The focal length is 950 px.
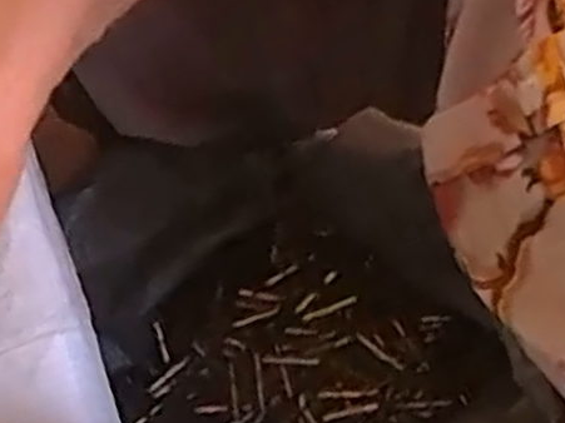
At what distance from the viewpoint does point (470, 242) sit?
1.280ft

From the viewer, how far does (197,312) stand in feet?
2.234

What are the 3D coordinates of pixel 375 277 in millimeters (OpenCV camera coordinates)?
(65, 46, 657)

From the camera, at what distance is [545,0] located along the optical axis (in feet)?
1.065

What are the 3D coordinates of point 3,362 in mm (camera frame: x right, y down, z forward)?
(-108, 59, 364)

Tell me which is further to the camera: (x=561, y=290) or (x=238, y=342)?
(x=238, y=342)

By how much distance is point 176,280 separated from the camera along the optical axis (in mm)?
645

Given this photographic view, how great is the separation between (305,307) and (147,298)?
0.362 feet

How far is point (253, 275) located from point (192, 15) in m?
0.286

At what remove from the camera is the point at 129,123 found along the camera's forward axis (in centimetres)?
46.3

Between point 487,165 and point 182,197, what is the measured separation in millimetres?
321

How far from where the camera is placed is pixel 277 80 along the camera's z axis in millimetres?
467

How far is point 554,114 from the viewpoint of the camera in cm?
32.0

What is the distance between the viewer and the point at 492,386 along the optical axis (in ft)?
2.061

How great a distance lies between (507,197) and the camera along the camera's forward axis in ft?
1.231

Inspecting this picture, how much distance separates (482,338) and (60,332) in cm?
34.7

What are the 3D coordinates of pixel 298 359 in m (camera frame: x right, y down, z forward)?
(0.011, 0.103, 0.650)

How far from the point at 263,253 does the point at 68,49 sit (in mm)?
384

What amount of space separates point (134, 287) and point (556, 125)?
0.381 meters
